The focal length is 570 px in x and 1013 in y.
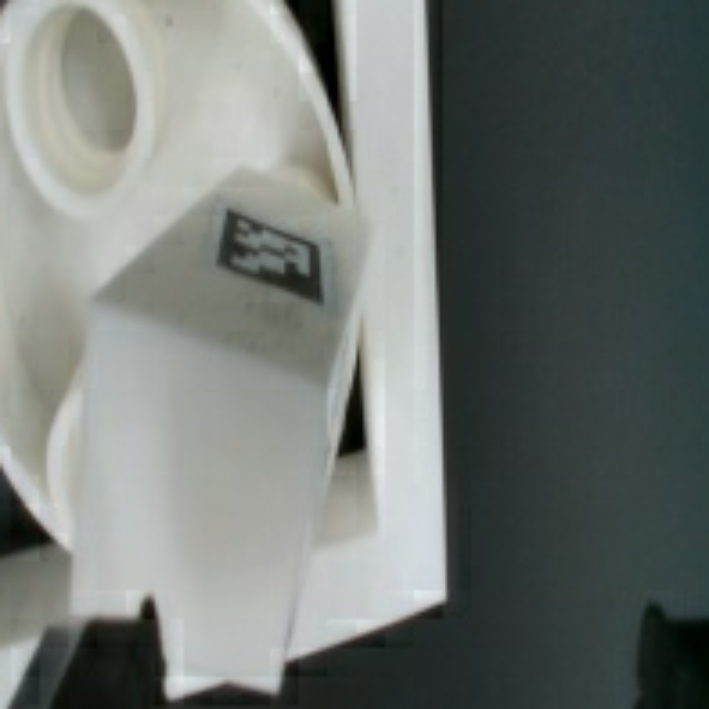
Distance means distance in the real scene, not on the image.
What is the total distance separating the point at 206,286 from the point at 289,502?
2.5 cm

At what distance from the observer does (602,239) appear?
191mm

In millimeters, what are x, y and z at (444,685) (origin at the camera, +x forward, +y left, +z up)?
(224, -35, -73)

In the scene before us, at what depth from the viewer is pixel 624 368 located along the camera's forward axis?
0.20 metres

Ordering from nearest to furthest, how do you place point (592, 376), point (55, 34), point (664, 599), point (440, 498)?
point (55, 34), point (440, 498), point (592, 376), point (664, 599)

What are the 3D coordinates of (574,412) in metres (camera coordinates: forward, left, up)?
(0.204, -0.079, -0.012)

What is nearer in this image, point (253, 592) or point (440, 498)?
point (253, 592)

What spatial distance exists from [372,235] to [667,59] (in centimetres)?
10.9

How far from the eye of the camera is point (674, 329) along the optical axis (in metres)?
0.20

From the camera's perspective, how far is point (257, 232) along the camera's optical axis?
0.12m

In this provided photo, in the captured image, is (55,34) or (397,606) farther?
(397,606)

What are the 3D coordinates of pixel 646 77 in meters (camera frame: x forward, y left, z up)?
(0.181, -0.093, 0.050)

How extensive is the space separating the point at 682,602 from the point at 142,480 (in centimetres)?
22.3

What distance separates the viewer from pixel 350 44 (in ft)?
0.45

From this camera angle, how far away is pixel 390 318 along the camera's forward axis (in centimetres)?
15.5

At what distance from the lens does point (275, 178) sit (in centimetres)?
14.4

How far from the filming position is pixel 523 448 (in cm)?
20.5

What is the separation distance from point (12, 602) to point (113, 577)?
0.10 m

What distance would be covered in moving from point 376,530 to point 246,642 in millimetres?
78

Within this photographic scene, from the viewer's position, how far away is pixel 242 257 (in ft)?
0.35

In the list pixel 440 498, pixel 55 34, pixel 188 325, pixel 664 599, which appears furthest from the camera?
pixel 664 599

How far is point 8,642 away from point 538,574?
0.18 m

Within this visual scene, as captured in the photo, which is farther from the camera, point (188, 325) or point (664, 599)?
point (664, 599)
